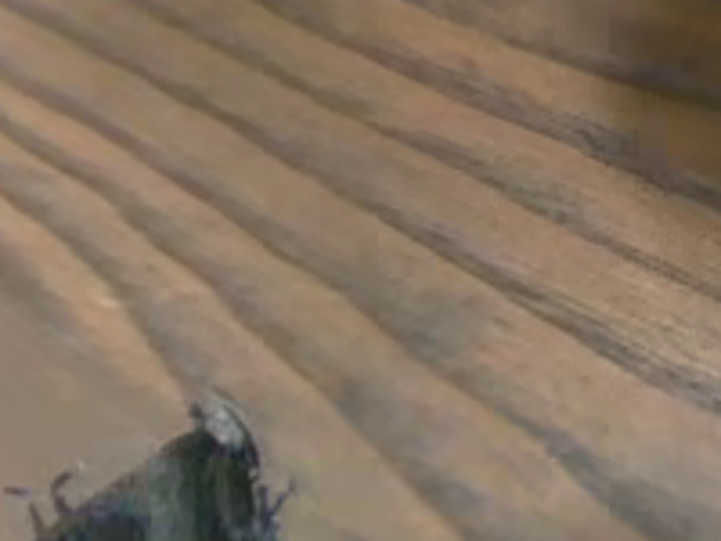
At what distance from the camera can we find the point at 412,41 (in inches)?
6.03

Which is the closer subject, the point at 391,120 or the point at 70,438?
the point at 391,120

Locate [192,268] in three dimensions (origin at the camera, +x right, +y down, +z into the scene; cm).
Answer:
(-2.5, -0.1, 19.1)

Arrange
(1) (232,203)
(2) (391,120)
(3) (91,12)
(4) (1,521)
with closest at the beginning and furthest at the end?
(2) (391,120), (1) (232,203), (3) (91,12), (4) (1,521)

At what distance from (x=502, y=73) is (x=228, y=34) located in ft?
0.17

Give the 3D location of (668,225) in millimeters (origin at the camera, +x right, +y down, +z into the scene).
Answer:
(35, -5, 129)

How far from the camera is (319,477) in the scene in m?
0.18

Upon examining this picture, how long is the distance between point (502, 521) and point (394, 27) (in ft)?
0.21

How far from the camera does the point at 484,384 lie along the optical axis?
15.1 centimetres

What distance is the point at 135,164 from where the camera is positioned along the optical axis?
7.80 inches

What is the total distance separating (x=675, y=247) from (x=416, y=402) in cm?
4.6

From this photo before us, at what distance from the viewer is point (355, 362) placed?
0.17 meters

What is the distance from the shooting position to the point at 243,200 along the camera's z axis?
0.18 metres

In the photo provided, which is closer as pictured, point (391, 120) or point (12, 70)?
point (391, 120)

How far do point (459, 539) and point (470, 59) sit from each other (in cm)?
6.2

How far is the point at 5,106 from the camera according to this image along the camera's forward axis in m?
0.22

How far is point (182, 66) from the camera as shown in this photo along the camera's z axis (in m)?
0.19

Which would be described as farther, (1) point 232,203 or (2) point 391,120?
(1) point 232,203

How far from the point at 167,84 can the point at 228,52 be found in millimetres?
15

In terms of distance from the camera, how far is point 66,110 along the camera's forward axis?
211 mm

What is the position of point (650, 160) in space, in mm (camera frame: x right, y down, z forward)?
(33, -12, 130)

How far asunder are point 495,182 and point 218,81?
0.06m

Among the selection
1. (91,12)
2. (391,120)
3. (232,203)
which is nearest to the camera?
(391,120)
